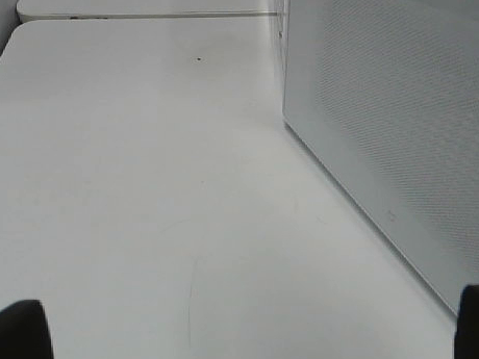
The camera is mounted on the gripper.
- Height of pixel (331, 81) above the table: 10 cm
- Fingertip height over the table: 25 cm
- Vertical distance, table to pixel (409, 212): 5 cm
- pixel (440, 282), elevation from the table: 2 cm
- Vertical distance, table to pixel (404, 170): 9 cm
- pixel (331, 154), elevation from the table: 3 cm
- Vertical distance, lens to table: 36 cm
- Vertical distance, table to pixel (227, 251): 0 cm
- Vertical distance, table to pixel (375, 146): 8 cm
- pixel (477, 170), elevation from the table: 13 cm
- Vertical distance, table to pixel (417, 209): 6 cm
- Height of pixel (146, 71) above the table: 0 cm
